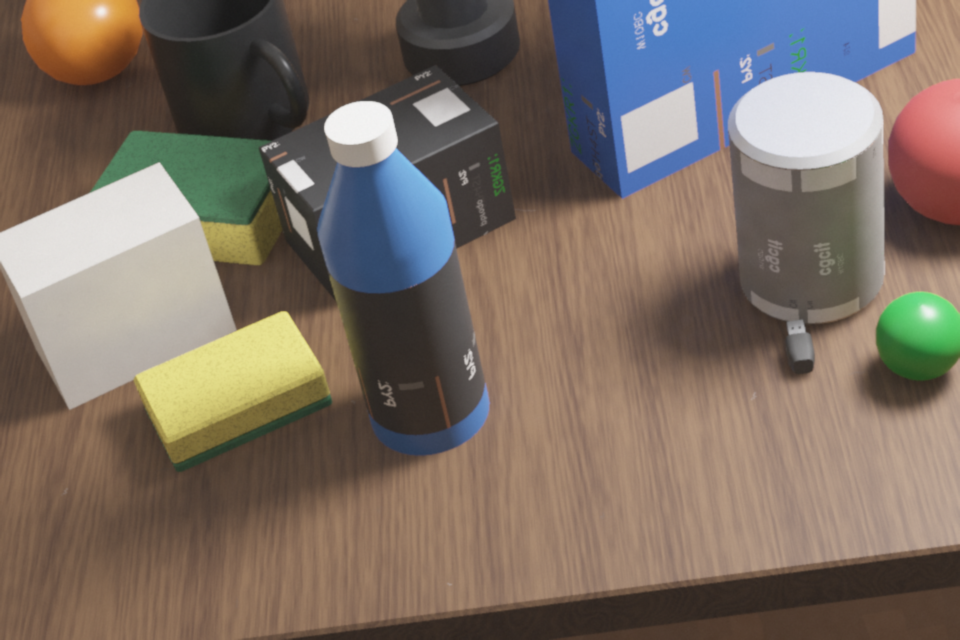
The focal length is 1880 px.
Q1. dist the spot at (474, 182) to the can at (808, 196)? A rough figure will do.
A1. 20 centimetres.

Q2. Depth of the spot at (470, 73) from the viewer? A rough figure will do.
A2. 115 centimetres.

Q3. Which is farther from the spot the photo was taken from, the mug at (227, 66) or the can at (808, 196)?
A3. The mug.

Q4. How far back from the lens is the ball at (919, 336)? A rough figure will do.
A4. 89 centimetres.

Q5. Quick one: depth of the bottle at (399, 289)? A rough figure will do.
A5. 86 centimetres.

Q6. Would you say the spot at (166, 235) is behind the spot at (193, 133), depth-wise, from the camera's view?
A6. No.

